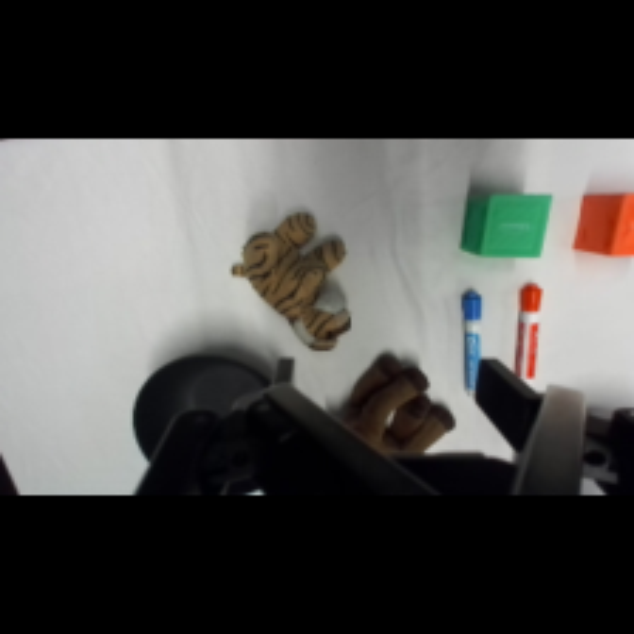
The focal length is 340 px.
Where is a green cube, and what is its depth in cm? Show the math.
Pixel: (505, 222)
Endpoints: (503, 255), (508, 192)
Size in pixels = sqrt((508 - 503)^2 + (255 - 192)^2) = 63 px
Physical size: about 5.6 cm
Distance from the camera = focal length * physical size / size in pixels = 340 * 5.6 / 63 = 30.2 cm
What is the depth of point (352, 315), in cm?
40.0
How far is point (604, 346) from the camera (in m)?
0.40
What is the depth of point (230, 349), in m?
0.42
